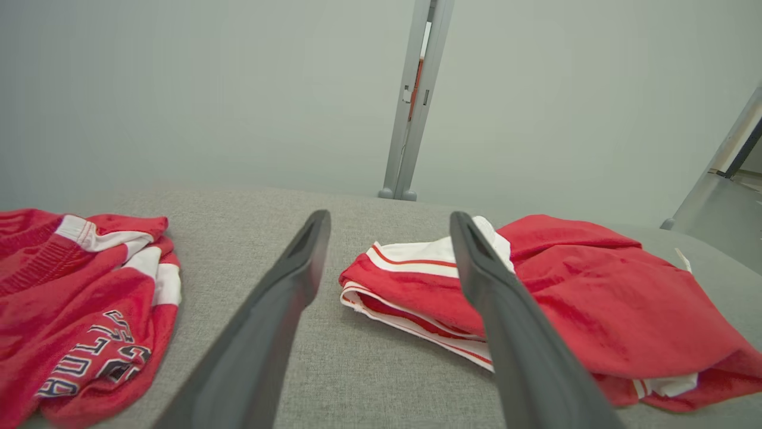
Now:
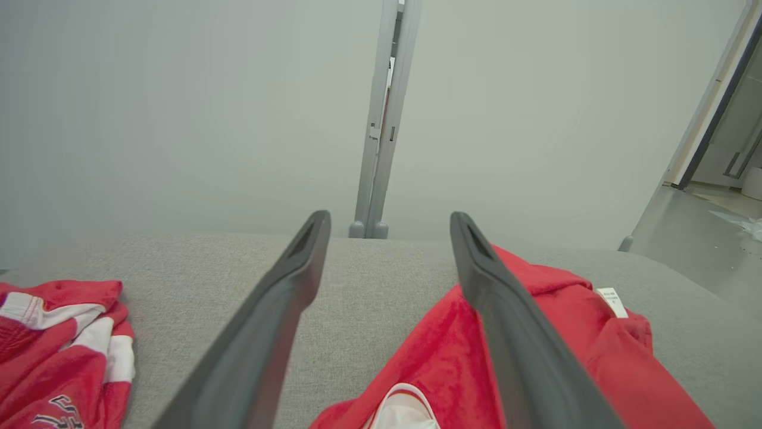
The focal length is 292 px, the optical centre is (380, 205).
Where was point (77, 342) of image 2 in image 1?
[128, 265]
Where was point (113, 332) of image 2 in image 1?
[161, 261]
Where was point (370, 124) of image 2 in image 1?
[404, 87]
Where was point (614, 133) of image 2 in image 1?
[666, 105]
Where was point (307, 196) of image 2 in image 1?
[337, 159]
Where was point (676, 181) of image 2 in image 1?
[723, 169]
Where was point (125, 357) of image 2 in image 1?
[172, 283]
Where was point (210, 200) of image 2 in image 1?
[243, 160]
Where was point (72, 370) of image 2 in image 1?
[123, 291]
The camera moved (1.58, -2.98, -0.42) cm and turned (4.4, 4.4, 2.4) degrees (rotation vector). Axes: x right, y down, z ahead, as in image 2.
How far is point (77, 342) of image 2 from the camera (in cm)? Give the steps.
Same point in image 1: (128, 265)
Lens distortion: too large to triangulate
Depth ≈ 19.5 cm
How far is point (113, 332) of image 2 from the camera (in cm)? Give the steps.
Same point in image 1: (161, 261)
Lens distortion: too large to triangulate
Depth ≈ 22.3 cm
